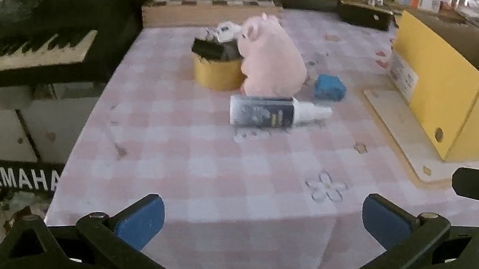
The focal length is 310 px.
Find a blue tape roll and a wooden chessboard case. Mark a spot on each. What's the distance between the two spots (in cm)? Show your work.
Blue tape roll: at (329, 88), depth ~ 40.2 cm
Wooden chessboard case: at (212, 6), depth ~ 57.6 cm
Offset across the image ~ 26.4 cm
Depth offset = 57.6 - 40.2 = 17.4 cm
Straight-line distance = sqrt(offset across the image**2 + depth offset**2) = sqrt(26.4**2 + 17.4**2) = 31.6 cm
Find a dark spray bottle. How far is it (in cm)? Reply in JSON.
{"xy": [273, 110], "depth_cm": 34.1}
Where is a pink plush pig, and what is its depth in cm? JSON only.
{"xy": [271, 55], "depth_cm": 36.3}
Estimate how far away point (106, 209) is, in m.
0.25
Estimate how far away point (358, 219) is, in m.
0.27
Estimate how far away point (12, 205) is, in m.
0.91
